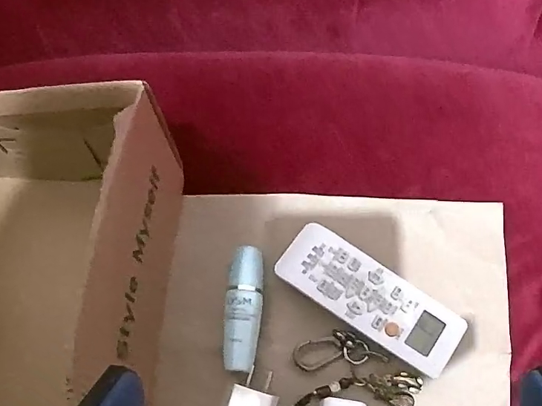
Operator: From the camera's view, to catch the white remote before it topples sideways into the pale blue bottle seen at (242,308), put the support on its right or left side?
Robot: left
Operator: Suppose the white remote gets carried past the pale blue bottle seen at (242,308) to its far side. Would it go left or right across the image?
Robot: left
